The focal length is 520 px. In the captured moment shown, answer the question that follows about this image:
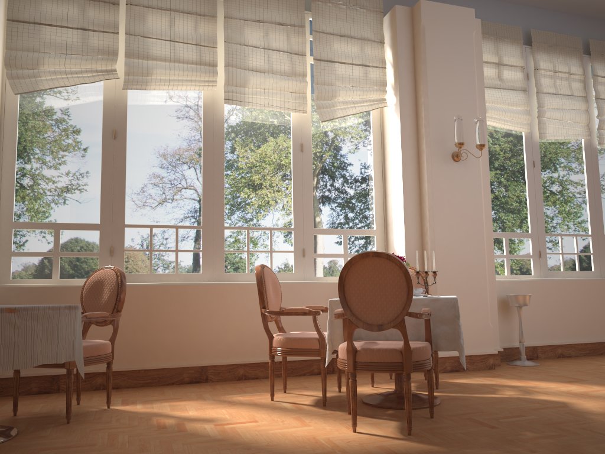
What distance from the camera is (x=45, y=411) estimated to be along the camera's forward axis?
3341 millimetres

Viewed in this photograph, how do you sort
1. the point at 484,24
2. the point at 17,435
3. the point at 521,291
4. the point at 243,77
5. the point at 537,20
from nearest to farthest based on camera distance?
the point at 17,435, the point at 243,77, the point at 521,291, the point at 484,24, the point at 537,20

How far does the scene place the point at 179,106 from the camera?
15.2ft

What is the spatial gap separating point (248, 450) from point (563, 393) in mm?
2368

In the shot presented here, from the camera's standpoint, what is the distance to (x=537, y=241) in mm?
5674

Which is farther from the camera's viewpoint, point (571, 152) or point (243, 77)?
point (571, 152)

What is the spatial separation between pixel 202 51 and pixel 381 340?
2959mm

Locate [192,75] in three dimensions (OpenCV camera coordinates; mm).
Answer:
(-938, -1345, 4462)

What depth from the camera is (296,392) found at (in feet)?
12.5

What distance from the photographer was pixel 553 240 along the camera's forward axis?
576 centimetres

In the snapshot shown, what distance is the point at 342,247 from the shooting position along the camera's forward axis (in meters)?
4.97

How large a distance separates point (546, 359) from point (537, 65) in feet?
10.5

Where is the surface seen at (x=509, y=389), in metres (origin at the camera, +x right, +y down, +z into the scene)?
(1.50, 1.13, 3.79)

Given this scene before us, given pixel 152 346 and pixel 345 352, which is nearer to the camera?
pixel 345 352

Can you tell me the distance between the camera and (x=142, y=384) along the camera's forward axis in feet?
13.6

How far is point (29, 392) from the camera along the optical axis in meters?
3.89

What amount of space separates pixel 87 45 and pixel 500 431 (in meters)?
4.05

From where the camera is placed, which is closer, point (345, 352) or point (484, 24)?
point (345, 352)

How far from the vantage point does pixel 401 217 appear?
4.85 metres

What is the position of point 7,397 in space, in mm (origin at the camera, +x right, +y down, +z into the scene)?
(-2144, 1194, 3814)

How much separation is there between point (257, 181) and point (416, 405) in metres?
2.45

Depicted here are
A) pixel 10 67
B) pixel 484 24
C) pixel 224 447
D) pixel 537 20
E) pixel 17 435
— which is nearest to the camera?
pixel 224 447

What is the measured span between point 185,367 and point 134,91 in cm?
239
